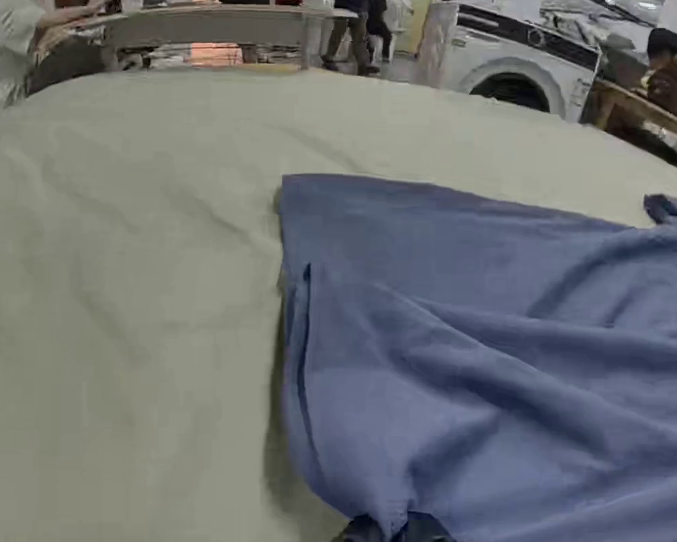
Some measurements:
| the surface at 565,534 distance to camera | 4.3 inches. |
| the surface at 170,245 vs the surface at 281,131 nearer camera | The surface at 170,245. |
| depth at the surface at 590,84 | 47.5 inches. |
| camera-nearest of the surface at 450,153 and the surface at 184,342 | The surface at 184,342. |
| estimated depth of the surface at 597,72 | 48.2 inches. |
